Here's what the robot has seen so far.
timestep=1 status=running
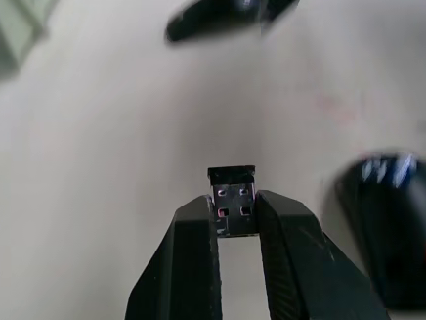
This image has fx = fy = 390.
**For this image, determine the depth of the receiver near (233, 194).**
10.2 cm.

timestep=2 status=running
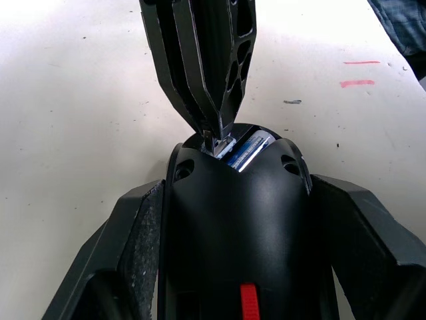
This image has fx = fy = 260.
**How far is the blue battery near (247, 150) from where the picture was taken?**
9.8 cm.

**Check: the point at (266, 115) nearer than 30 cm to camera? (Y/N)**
Y.

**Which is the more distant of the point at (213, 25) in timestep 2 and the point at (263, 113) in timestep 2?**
The point at (263, 113) in timestep 2.

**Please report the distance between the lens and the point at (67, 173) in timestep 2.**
12.6 cm.

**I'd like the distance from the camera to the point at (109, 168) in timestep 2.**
12.6 cm.

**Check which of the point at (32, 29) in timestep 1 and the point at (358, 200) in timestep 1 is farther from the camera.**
The point at (32, 29) in timestep 1.

